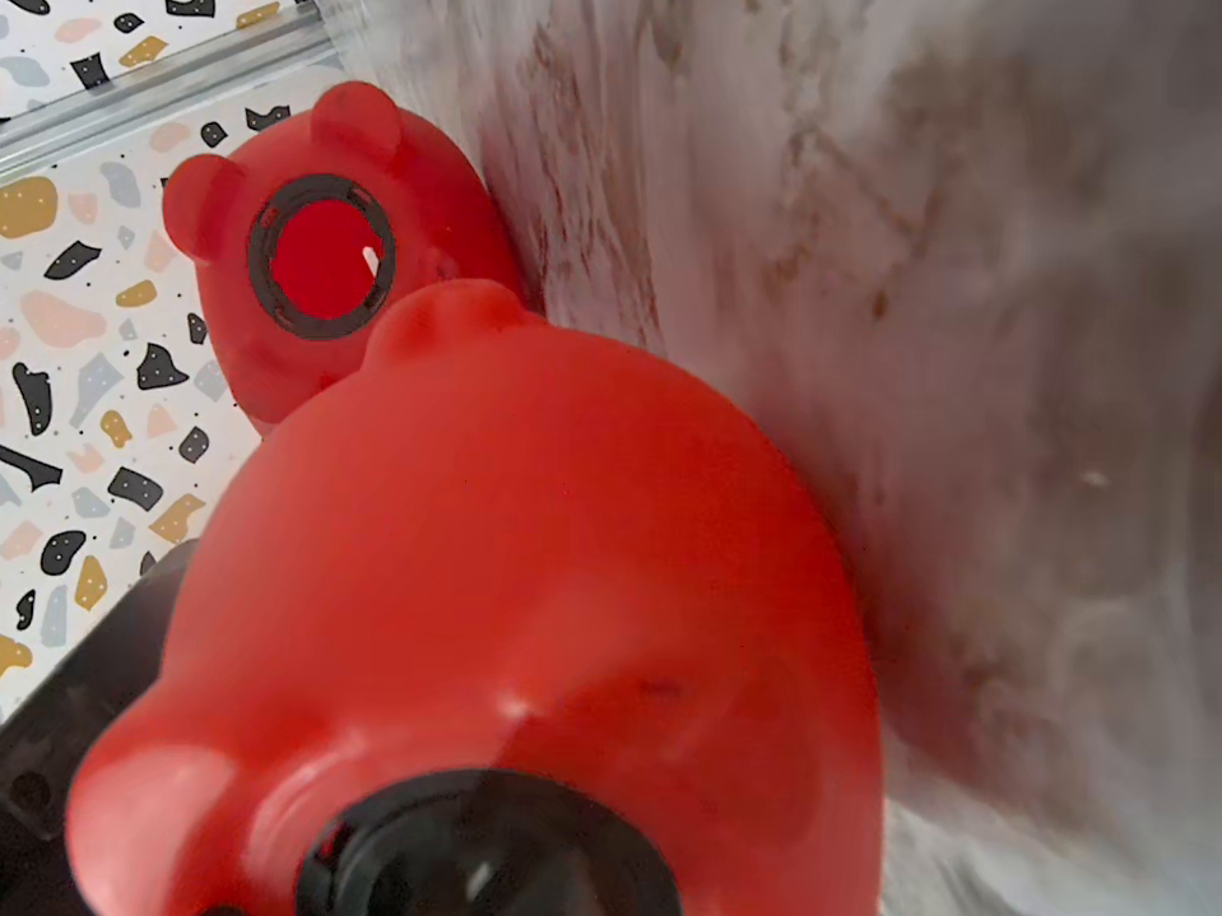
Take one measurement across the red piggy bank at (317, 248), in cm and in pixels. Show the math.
Real size ≈ 9.0 cm
Edge pixels: (203, 307), (473, 169)
Size in pixels = √((473 − 203)² + (307 − 169)²) = 303 px
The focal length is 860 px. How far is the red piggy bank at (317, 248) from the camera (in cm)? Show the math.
Distance from the camera = focal length × real size / size in pixels = 860 × 9.0 / 303 = 25.5 cm
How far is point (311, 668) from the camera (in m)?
0.088
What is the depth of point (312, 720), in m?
0.086
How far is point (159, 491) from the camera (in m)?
0.737
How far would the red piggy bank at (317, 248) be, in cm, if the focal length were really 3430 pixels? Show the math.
Distance from the camera = focal length × real size / size in pixels = 3430 × 9.0 / 303 = 101.9 cm
